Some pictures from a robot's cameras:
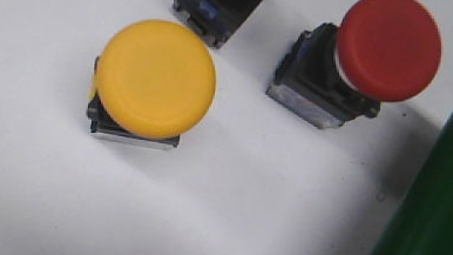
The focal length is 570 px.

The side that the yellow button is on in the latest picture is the left.
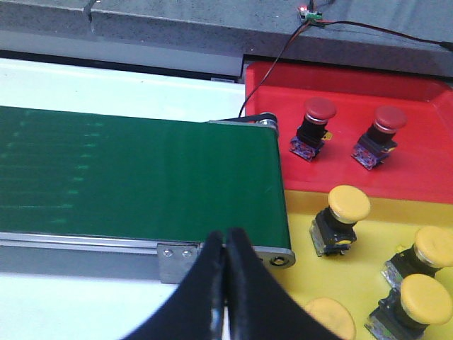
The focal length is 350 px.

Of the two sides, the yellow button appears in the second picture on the right.
